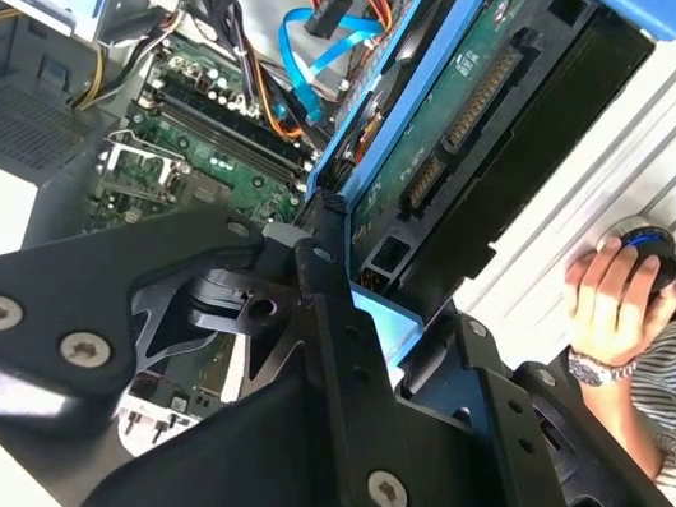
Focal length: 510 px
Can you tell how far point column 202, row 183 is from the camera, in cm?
47.7 cm

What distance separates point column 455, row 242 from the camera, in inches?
4.8 in

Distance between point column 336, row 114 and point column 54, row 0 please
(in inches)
7.6 in

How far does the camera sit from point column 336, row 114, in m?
0.389 m

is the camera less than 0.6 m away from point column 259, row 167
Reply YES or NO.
YES

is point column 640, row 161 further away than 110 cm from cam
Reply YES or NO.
NO

